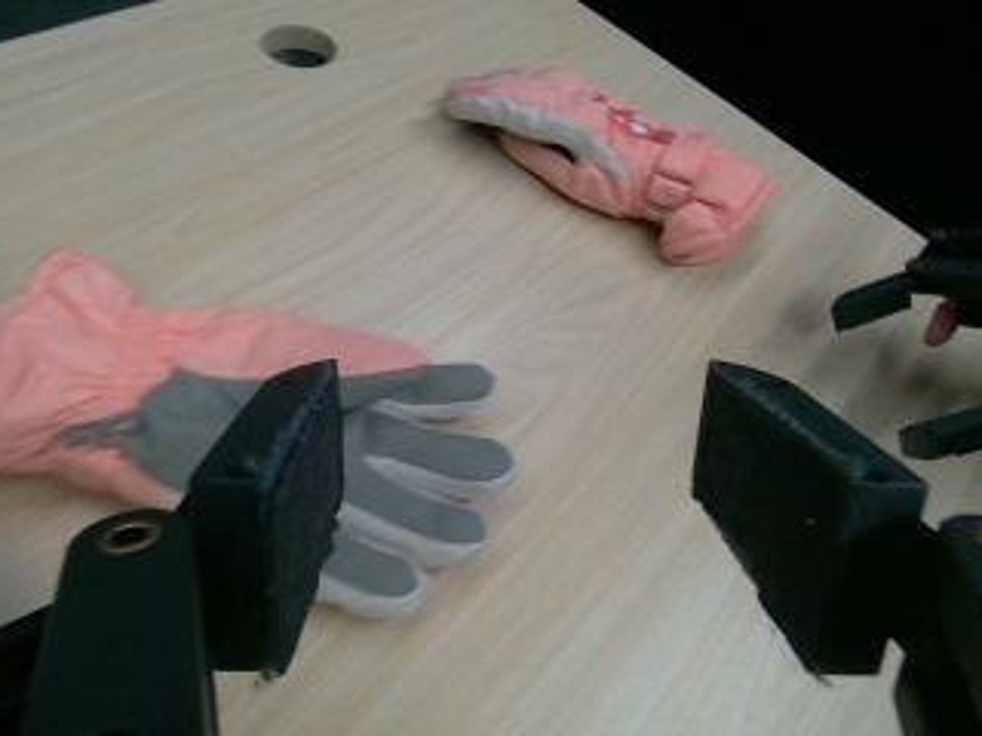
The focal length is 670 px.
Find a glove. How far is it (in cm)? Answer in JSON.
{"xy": [645, 173], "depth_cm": 39.5}
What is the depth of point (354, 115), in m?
0.42
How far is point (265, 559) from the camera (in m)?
0.07
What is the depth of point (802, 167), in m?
0.50
